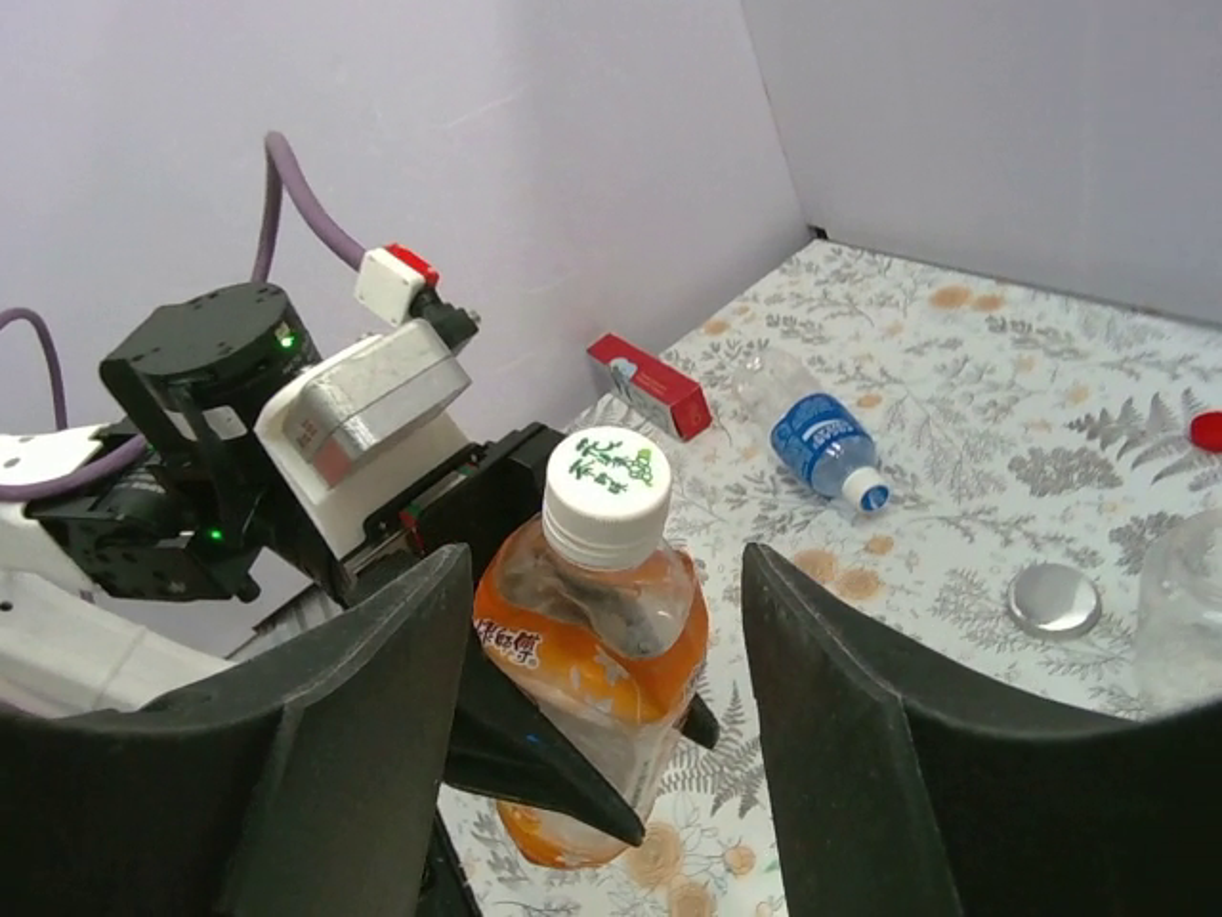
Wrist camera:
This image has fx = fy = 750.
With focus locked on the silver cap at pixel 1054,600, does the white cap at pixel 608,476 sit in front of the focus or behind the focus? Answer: in front of the focus
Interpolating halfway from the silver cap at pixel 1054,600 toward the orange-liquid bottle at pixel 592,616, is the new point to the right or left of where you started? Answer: left
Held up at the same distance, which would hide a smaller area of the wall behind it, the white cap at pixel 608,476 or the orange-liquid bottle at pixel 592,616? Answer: the white cap
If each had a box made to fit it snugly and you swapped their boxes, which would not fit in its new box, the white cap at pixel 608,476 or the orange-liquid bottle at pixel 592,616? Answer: the orange-liquid bottle
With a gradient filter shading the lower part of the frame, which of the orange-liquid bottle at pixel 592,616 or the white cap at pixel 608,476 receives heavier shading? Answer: the orange-liquid bottle
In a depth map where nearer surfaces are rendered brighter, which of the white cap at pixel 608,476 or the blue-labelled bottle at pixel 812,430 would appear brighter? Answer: the white cap
